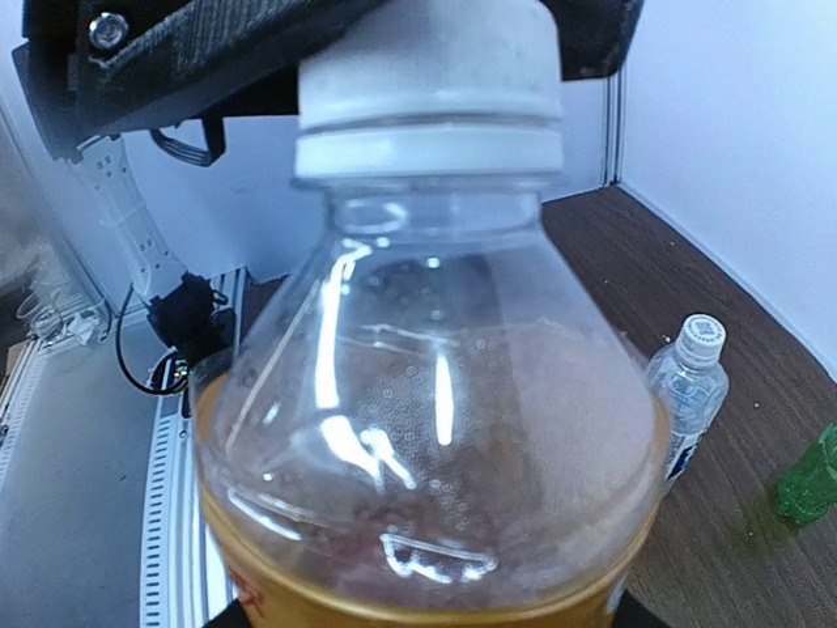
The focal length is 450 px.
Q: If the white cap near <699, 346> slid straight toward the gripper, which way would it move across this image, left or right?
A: left
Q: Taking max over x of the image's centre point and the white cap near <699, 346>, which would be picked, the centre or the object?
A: the object
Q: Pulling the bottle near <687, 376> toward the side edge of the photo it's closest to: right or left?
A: right
